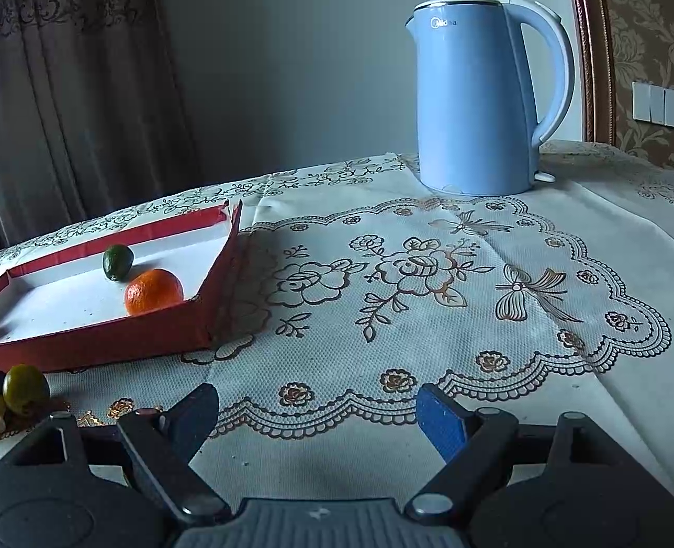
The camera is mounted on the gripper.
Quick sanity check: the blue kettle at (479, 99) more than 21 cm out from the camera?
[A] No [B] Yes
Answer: B
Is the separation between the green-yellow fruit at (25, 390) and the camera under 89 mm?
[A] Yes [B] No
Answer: B
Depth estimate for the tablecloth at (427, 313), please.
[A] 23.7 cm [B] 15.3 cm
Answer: A
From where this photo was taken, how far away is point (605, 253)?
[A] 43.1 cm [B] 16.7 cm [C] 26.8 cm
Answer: C
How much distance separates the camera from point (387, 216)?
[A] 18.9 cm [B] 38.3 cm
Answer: B
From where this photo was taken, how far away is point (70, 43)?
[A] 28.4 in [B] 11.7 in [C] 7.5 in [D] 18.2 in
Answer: A
